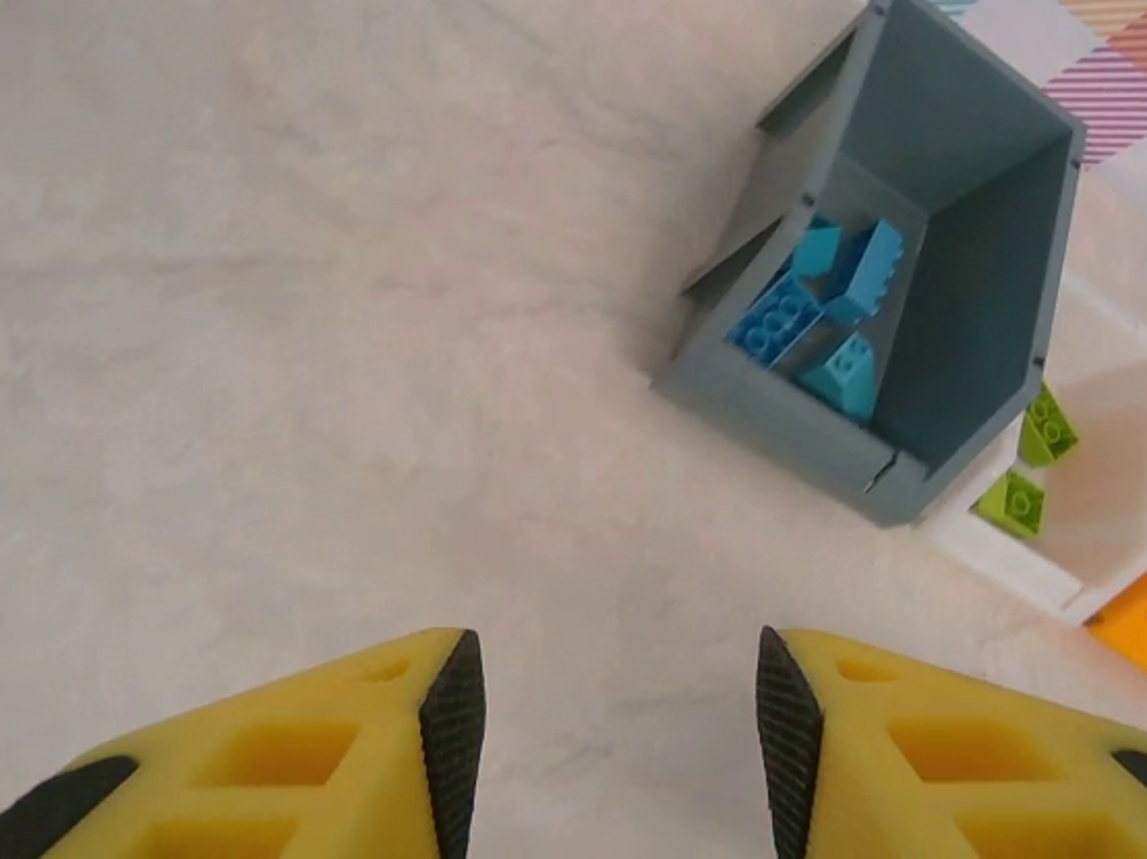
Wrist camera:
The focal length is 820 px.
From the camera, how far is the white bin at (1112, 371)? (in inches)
20.1 inches.
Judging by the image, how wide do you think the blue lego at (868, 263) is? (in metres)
0.030 metres.
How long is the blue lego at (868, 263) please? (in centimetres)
7.1 centimetres.
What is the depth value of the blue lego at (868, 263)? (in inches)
18.8 inches.
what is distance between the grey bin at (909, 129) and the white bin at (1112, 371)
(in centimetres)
20.1 centimetres.
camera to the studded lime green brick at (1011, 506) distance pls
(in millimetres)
477 millimetres.
